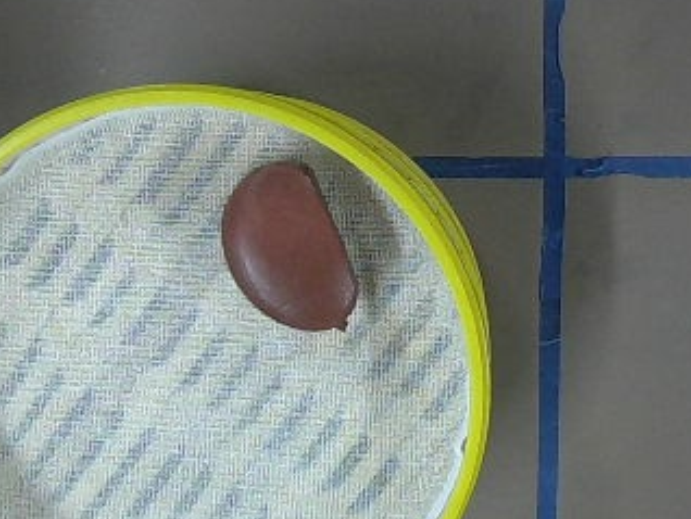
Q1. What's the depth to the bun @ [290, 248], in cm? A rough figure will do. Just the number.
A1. 37

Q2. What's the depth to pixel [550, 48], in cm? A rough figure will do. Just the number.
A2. 46

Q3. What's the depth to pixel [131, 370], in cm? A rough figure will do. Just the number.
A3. 41

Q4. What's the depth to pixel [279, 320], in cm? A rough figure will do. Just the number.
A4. 38

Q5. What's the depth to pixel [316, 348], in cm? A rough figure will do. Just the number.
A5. 40

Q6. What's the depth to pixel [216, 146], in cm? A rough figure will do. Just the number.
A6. 39

